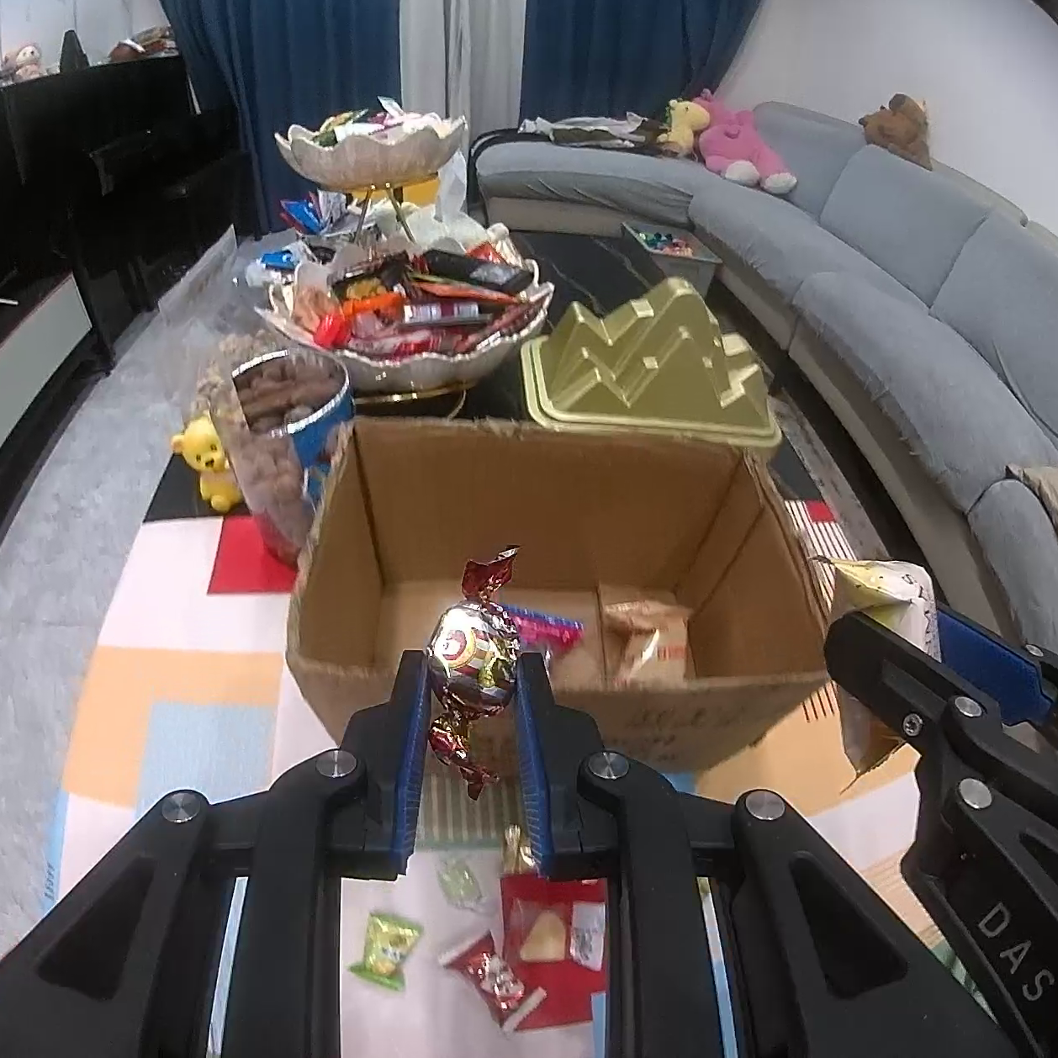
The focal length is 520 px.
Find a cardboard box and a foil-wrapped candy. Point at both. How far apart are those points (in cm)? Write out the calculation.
Cardboard box: at (605, 516), depth ≈ 31.0 cm
Foil-wrapped candy: at (474, 642), depth ≈ 11.3 cm
Difference across the image ≈ 8.9 cm
Depth difference = 31.0 − 11.3 = 19.7 cm
Distance = √(difference across the image² + depth difference²) = √(8.9² + 19.7²) = 21.6 cm
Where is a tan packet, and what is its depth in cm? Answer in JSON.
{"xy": [656, 626], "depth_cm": 30.3}
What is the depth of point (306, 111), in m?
1.653
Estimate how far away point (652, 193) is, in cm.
143.1
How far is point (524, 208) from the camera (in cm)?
153.4
